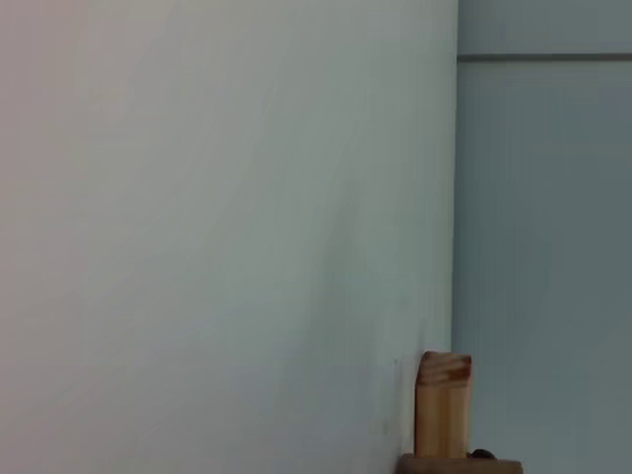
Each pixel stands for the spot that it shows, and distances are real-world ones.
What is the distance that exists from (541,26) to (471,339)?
177 millimetres

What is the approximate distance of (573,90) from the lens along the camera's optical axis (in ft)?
1.503

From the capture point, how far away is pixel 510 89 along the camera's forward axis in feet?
1.529

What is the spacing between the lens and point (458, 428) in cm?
25.7

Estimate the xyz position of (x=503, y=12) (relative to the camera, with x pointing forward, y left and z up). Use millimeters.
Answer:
(457, -97, 116)

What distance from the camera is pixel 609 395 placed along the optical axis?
48.9cm

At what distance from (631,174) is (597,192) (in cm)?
1.9

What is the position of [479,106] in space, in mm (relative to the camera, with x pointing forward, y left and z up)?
(473, -88, 70)

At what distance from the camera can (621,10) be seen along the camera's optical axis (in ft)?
1.452

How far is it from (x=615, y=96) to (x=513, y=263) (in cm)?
10.4

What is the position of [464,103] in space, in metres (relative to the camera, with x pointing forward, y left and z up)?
(0.475, -0.080, 0.072)

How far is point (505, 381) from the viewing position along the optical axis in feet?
1.652

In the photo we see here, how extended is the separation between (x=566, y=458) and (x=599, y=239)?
0.133 metres

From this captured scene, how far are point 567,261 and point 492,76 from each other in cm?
10.9

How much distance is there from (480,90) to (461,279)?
10.6 cm

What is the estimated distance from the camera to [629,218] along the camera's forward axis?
46.5cm

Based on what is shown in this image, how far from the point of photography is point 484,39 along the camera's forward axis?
0.464 m

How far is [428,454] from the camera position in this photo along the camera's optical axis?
0.260 metres
